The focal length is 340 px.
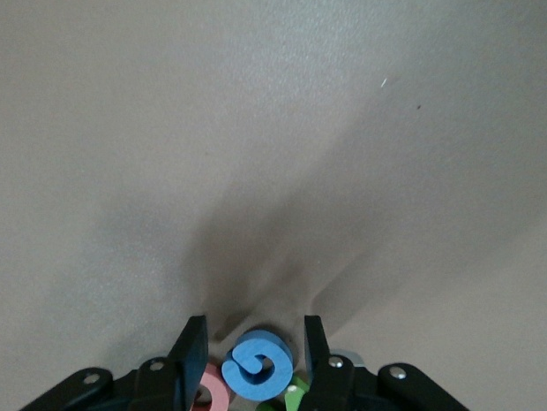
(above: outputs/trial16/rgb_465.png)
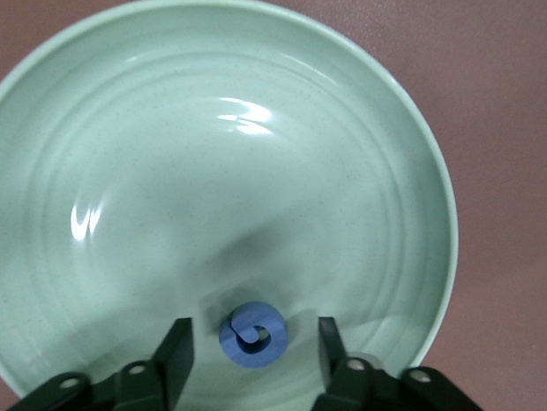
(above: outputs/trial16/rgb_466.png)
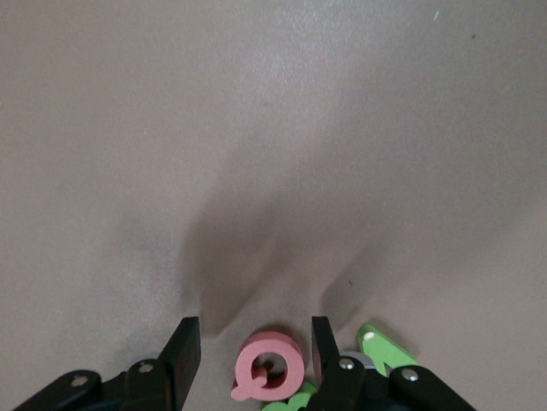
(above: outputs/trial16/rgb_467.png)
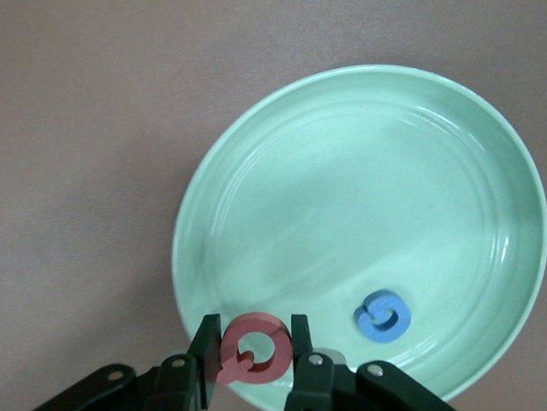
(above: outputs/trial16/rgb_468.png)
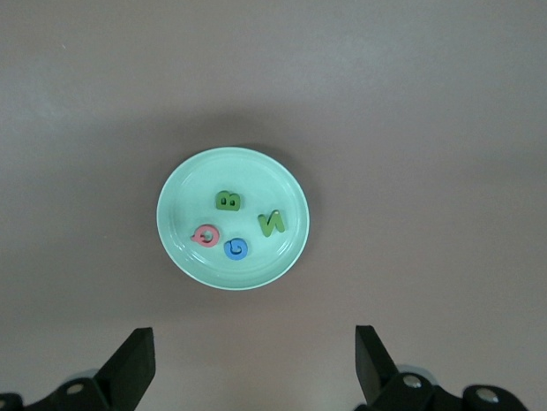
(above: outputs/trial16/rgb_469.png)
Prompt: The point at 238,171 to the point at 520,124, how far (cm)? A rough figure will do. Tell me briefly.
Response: About 36 centimeters apart.

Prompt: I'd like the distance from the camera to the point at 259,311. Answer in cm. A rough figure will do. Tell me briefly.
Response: Close to 52 centimeters.

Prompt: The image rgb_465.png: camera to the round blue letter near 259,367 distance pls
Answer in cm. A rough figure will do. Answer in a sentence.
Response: I'd say 16 centimeters.

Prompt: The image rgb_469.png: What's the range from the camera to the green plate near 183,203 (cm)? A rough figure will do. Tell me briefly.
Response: 46 centimeters.

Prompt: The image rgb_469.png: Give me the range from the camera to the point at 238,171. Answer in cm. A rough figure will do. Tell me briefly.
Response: 45 centimeters.

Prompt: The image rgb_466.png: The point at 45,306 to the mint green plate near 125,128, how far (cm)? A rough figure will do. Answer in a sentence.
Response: I get 9 centimeters.

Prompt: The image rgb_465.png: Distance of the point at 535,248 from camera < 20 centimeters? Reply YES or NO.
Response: YES.

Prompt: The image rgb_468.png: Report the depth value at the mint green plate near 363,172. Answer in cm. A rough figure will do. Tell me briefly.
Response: Estimated at 19 centimeters.

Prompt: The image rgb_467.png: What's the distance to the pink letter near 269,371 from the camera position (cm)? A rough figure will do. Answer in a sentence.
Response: The pink letter near 269,371 sits about 17 centimeters away.

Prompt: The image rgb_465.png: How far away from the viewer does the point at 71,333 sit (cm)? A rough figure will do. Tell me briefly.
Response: Looks like 16 centimeters.

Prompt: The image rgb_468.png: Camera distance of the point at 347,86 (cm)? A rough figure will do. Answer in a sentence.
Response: The point at 347,86 sits about 17 centimeters away.

